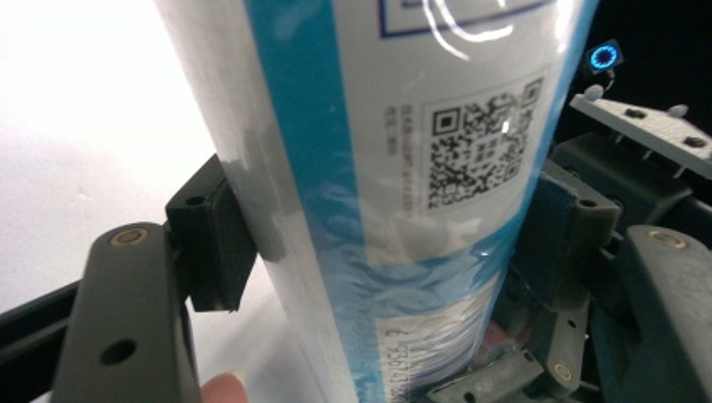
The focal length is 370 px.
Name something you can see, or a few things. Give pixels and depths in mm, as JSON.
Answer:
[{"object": "tube", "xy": [403, 192], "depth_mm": 60}]

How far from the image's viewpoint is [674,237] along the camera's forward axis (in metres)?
0.07

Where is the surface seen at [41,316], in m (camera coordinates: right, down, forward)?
(-0.057, 0.021, 0.066)

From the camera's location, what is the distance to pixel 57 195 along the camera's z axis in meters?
0.14

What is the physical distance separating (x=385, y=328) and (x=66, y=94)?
0.548ft

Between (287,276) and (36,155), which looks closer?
(287,276)

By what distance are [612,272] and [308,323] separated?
0.225 ft

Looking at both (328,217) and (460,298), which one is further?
(460,298)

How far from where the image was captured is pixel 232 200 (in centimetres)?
8.4

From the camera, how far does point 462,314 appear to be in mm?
91

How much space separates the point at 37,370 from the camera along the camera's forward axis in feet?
0.21

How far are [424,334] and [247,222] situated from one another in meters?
0.05

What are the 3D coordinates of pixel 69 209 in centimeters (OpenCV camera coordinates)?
(-11.0, 0.3, 13.8)

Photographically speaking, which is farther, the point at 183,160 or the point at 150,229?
the point at 183,160

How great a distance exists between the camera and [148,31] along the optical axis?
0.719 ft

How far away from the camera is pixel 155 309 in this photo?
5.5 cm

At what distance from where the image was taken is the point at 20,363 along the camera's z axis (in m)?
0.06

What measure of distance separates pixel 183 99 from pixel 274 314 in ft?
0.47
